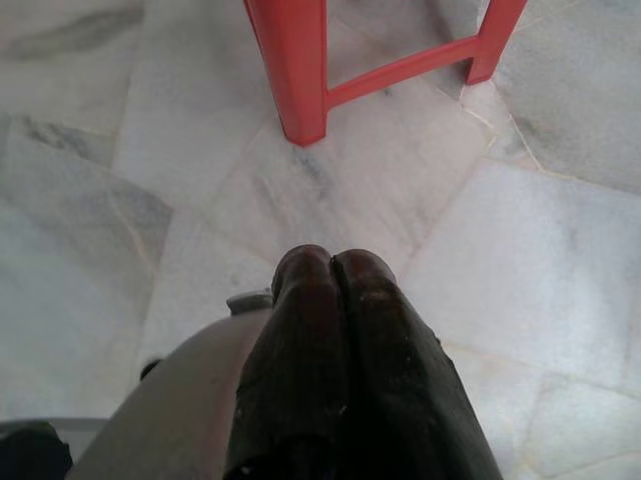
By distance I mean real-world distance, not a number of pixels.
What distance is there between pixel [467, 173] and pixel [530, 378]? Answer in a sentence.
I get 32.0 centimetres.
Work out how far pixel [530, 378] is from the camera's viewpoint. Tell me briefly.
Depth: 59.8 centimetres.
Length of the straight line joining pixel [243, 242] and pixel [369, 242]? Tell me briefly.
Around 19.4 centimetres.
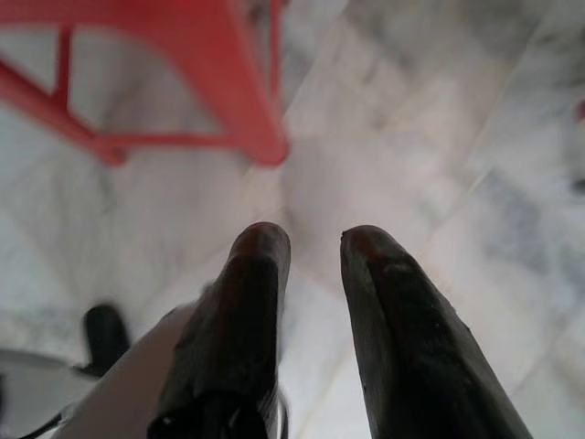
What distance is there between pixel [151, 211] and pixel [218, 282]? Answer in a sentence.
I get 62.1 centimetres.
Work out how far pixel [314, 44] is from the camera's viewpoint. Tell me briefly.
Depth: 64.1 centimetres.
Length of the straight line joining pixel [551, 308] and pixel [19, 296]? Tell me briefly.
Around 93.0 centimetres.
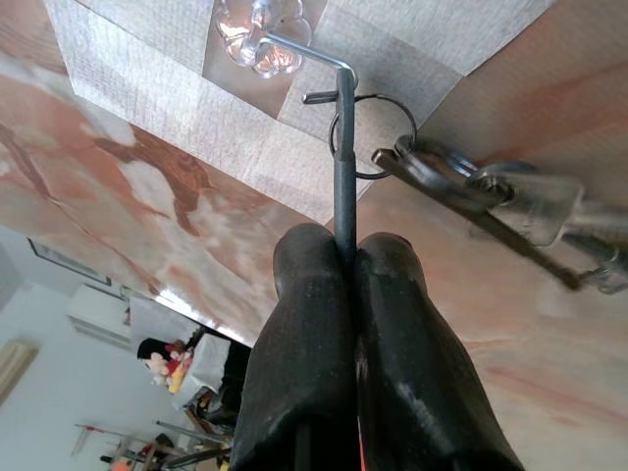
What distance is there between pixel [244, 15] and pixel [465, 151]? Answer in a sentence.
I get 6.2 centimetres.
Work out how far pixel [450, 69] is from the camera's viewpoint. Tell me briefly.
Depth: 8.6 centimetres.
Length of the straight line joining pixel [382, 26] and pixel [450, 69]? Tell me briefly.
Around 1.8 centimetres.
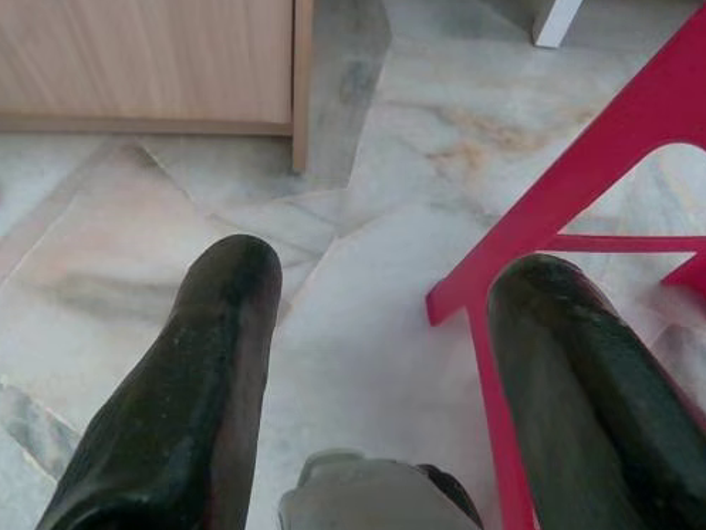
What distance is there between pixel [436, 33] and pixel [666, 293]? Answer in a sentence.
I get 48.3 centimetres.
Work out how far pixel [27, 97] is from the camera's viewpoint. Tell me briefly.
Depth: 56.8 centimetres.
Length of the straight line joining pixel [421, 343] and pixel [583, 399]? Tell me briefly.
Around 55.9 centimetres.
